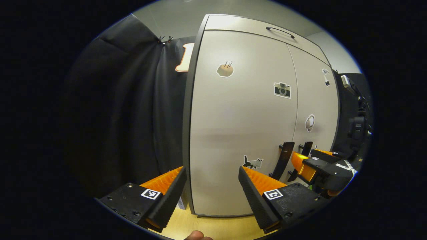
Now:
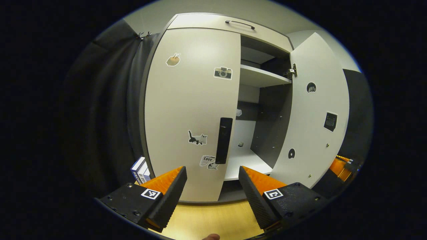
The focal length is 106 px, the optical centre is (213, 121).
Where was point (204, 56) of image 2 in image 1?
[260, 68]
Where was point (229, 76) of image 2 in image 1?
[288, 94]
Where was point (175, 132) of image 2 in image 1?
[230, 157]
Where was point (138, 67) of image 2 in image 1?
[164, 75]
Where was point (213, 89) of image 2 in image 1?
[274, 108]
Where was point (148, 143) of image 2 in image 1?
[193, 168]
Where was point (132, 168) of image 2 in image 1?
hidden
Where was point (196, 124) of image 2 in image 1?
[254, 148]
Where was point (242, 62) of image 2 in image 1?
hidden
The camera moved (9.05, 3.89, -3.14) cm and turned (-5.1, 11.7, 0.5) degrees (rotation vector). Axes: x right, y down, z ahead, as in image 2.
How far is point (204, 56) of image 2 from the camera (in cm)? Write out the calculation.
Same point in image 1: (260, 68)
Lens distortion: too large to triangulate
Estimated depth ≈ 23.7 cm
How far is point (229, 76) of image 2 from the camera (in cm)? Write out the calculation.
Same point in image 1: (288, 94)
Lens distortion: too large to triangulate
Estimated depth ≈ 25.7 cm
